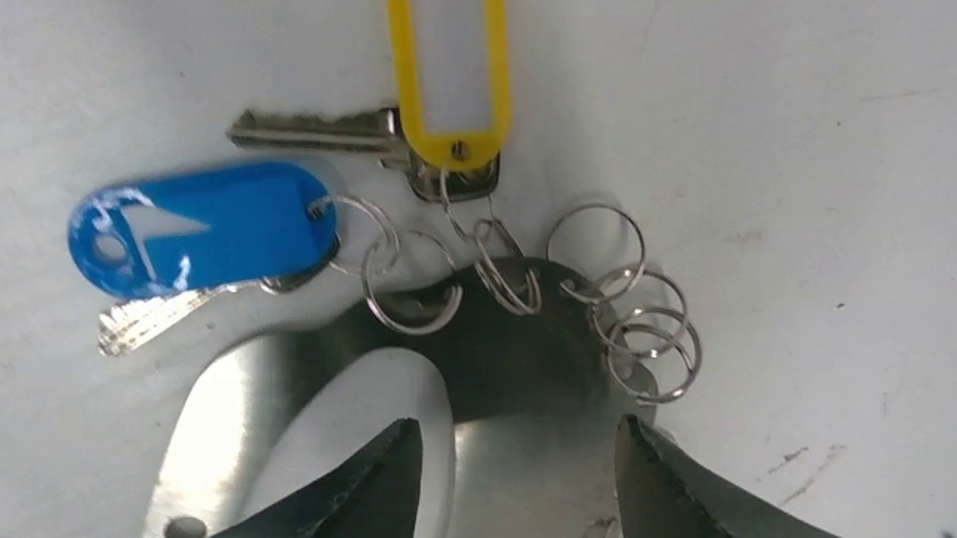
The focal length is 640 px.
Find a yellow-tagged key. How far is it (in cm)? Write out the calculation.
Position in the image: (449, 30)
Opposite edges: (398, 83), (507, 77)
Apparent span = √((507 - 398)² + (83 - 77)²) = 109 px
Real span ≈ 2.2 cm
Depth = focal length × real span / apparent span = 640 × 2.2 / 109 = 12.9 cm
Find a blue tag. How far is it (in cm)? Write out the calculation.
Position in the image: (222, 221)
Opposite edges: (71, 251), (333, 208)
Apparent span = √((333 - 71)² + (251 - 208)²) = 266 px
Real span ≈ 4.8 cm
Depth = focal length × real span / apparent span = 640 × 4.8 / 266 = 11.5 cm
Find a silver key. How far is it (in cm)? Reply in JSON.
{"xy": [270, 132], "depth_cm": 12.2}
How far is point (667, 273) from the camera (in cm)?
16.2
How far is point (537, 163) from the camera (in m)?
0.141
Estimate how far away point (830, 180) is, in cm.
16.5
